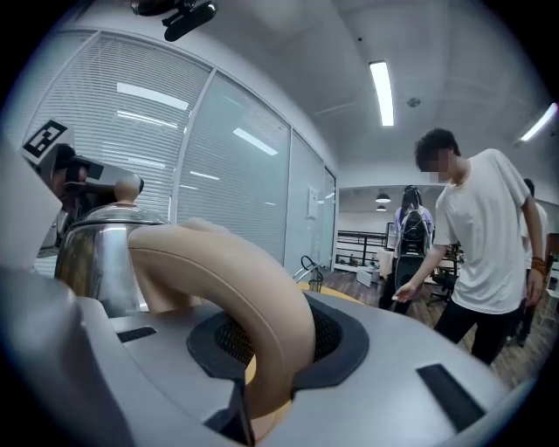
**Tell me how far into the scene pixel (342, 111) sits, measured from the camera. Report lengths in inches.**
Looks like 82.8 in.

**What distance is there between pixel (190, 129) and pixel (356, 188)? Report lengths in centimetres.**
approx 338.6 cm

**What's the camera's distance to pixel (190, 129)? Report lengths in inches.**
Approximately 25.4 in.

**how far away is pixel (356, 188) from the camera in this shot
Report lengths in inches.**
It's about 116.1 in away.

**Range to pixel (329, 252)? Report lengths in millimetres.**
About 3002 mm.

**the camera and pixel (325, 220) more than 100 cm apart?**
Yes.

